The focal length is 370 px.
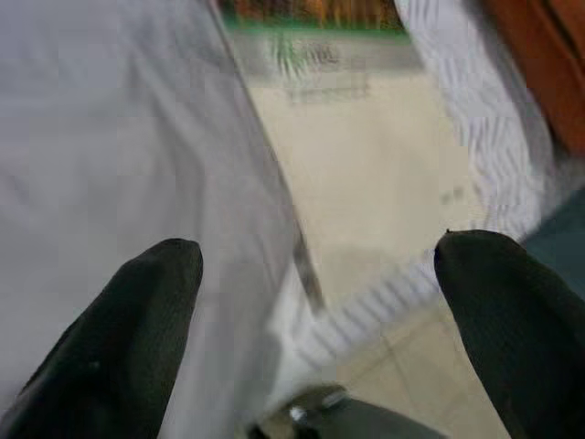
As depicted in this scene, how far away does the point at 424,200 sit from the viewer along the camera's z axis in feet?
0.894

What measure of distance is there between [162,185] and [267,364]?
10.0cm

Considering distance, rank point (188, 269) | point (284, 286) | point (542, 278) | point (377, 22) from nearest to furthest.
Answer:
point (542, 278) → point (188, 269) → point (284, 286) → point (377, 22)

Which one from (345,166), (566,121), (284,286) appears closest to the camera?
(284,286)

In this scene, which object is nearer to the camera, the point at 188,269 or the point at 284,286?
the point at 188,269

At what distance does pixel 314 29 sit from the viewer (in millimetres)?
244

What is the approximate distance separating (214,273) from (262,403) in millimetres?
79

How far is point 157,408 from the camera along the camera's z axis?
0.072 meters

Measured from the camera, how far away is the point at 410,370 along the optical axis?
83.4 cm

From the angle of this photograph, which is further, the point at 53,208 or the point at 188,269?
the point at 53,208

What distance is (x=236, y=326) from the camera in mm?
156

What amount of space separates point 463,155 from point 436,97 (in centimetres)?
5.5

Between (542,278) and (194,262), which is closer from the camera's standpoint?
(542,278)

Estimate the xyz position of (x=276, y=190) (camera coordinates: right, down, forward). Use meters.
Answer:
(-0.010, -0.015, 0.193)

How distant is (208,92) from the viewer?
0.184 meters

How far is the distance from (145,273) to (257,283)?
0.093 metres

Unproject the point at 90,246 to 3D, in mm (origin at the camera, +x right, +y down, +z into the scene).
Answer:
(-72, 9, 129)

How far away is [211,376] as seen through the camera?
14.3 centimetres

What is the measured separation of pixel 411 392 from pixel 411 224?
70.2 cm

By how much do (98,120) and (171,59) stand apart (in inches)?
2.11

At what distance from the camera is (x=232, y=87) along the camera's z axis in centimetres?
19.6

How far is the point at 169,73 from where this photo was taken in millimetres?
173

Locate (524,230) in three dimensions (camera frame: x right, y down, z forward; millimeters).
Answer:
(222, 9, 357)
